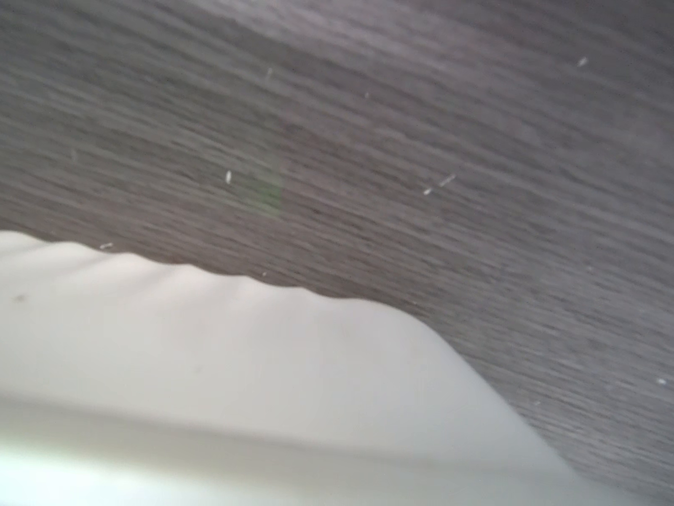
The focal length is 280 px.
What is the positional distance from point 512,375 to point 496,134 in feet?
0.237

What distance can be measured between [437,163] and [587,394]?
0.091 m

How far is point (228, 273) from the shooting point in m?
0.083

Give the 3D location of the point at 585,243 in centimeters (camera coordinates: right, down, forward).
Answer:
(7.2, -0.3, 9.1)

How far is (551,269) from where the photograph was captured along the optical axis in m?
0.092

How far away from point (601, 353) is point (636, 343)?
0.011 metres

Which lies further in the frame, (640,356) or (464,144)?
(640,356)

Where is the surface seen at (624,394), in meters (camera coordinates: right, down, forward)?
(0.096, 0.045, 0.106)

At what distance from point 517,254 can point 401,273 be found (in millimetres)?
34

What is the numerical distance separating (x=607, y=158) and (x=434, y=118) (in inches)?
1.94

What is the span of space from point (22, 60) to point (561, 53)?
13.7cm

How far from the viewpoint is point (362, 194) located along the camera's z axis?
0.081 m

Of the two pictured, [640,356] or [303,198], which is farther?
[640,356]

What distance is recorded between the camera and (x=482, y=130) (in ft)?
0.264

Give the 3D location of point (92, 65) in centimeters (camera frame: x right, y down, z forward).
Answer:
(-6.3, -4.5, 6.6)

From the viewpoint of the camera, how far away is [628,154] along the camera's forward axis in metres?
0.086

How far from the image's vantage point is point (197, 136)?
2.87 inches

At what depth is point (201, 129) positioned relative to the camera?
73 mm

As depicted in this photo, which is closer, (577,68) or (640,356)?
(577,68)

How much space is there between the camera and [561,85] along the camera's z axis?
3.14 inches

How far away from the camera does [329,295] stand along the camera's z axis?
89 mm
